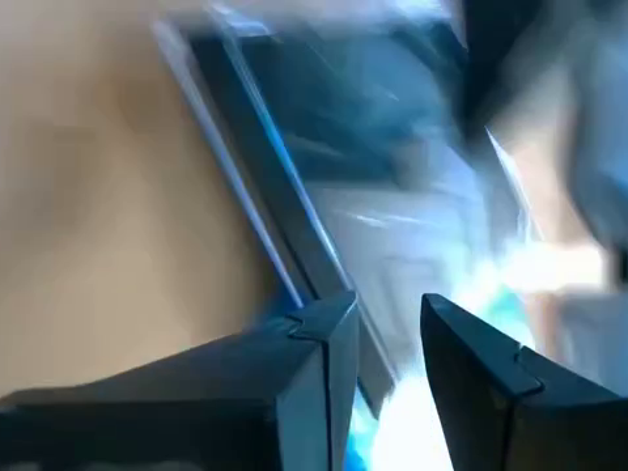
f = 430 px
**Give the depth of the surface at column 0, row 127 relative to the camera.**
approx. 99 millimetres

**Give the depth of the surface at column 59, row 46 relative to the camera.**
approx. 106 millimetres

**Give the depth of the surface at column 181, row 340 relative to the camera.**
approx. 121 millimetres

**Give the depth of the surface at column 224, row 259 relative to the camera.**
approx. 129 millimetres

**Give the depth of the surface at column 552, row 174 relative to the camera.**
approx. 292 millimetres

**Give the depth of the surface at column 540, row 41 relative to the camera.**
approx. 136 millimetres

